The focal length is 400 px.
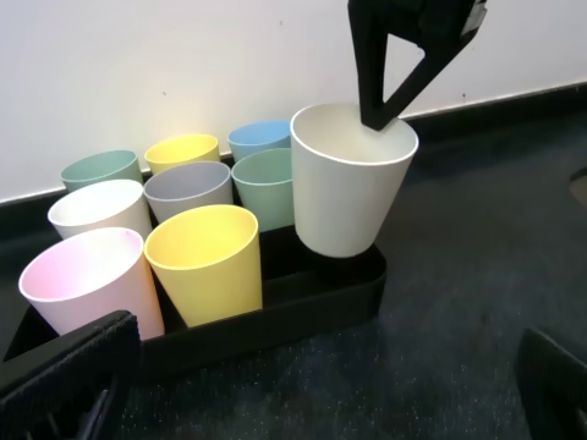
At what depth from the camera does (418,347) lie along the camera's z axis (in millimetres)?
270

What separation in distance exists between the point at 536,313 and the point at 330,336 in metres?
0.151

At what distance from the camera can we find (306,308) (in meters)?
0.269

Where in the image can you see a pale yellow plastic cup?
(208, 262)

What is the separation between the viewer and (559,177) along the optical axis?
0.435 metres

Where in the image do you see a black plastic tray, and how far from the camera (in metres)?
(334, 300), 0.271 metres

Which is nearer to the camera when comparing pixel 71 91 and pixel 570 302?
pixel 570 302

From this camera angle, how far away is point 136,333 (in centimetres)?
10.9

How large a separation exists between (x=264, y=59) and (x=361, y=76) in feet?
0.795

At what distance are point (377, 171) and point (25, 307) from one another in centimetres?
34.6

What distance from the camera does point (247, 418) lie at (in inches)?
9.57

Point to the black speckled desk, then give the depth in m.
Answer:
(475, 307), 0.293 m

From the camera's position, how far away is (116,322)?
0.099 m

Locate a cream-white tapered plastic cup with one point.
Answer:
[346,183]

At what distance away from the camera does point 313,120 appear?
256mm

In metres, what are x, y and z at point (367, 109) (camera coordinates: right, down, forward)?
(0.046, -0.068, 0.244)

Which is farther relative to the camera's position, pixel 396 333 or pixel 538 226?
pixel 538 226

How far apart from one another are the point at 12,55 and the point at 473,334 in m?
0.481

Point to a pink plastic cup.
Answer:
(89, 284)

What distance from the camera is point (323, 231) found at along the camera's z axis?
249 mm

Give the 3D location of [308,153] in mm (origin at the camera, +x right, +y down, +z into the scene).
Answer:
(9, -37, 219)

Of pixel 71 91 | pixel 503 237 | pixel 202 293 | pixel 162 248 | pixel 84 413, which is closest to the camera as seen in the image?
pixel 84 413
